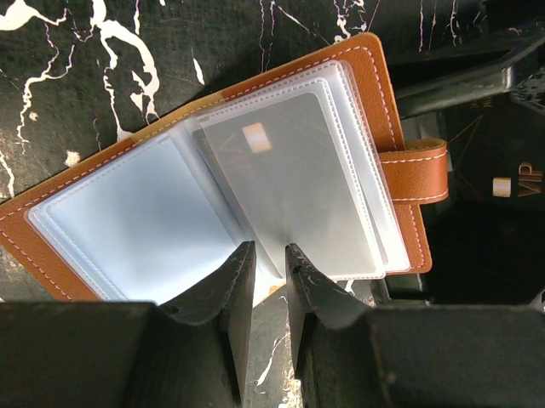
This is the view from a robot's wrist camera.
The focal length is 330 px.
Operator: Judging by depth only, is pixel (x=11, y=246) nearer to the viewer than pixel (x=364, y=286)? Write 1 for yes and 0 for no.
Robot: 1
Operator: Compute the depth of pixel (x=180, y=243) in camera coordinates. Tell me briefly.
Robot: Along the camera's viewing axis, pixel (x=180, y=243) is 0.140 m out.
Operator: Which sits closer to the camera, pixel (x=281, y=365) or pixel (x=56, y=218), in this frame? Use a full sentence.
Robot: For pixel (x=281, y=365) versus pixel (x=56, y=218), closer to the camera is pixel (x=56, y=218).
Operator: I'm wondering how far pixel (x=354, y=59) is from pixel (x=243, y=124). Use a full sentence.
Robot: Measured in 3D, the distance from pixel (x=243, y=124) to pixel (x=354, y=59) is 0.044 m.
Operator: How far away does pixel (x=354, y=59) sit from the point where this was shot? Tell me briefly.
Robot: Pixel (x=354, y=59) is at a depth of 0.107 m.
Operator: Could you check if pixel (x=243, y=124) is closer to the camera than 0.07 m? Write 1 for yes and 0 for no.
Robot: 0
